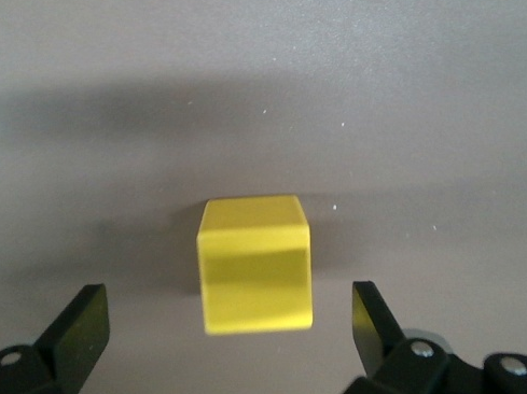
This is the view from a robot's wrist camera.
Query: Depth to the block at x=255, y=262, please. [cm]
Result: 18.6 centimetres
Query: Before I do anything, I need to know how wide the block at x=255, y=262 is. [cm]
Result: 5.0 centimetres
